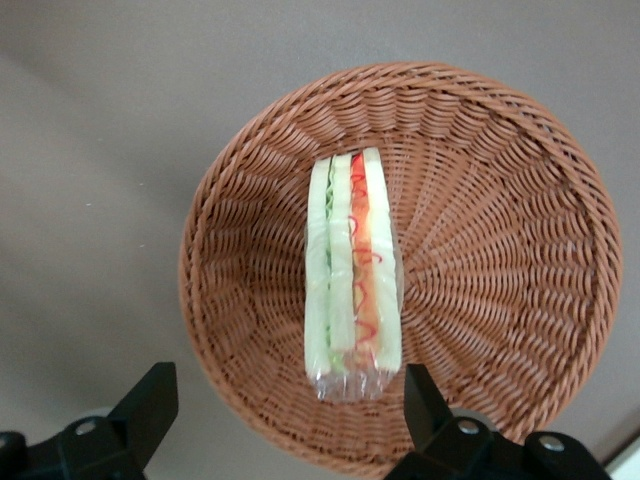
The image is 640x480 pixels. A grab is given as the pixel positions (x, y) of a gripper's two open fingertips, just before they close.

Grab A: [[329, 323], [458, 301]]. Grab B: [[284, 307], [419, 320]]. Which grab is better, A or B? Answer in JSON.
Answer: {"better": "B", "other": "finger_hits_object"}

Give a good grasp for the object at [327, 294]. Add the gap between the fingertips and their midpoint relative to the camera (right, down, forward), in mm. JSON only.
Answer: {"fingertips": [[289, 323], [418, 303]], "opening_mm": 72, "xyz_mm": [16, 38, 213]}

